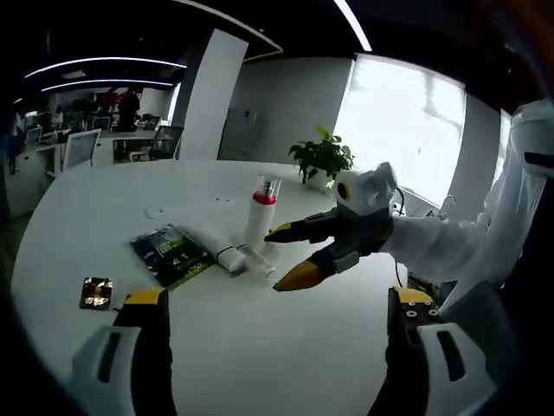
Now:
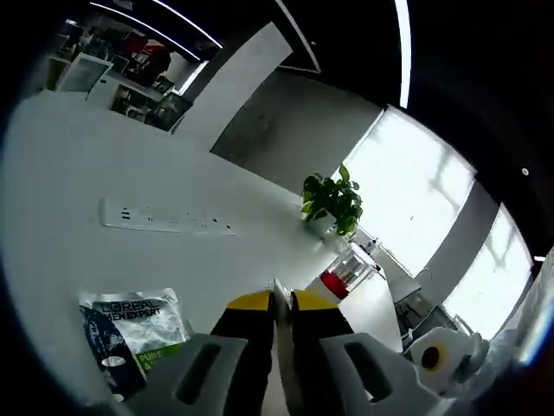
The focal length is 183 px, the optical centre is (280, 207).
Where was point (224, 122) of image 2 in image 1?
[219, 130]
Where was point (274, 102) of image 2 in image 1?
[256, 93]
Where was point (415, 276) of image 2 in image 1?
[442, 206]
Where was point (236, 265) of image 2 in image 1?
[233, 218]
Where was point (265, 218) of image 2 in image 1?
hidden
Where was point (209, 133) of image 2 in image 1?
[210, 144]
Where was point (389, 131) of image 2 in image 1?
[367, 77]
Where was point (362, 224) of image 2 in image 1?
hidden
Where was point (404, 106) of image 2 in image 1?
[369, 49]
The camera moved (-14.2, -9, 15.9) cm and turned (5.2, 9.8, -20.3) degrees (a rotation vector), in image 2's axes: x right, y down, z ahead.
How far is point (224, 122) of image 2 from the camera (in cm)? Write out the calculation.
Match in image 1: (219, 130)
Lens distortion: too large to triangulate
Depth by eye ≈ 250.0 cm
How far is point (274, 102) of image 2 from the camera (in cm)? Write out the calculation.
Match in image 1: (256, 93)
Lens distortion: too large to triangulate
Depth by eye ≈ 304.6 cm
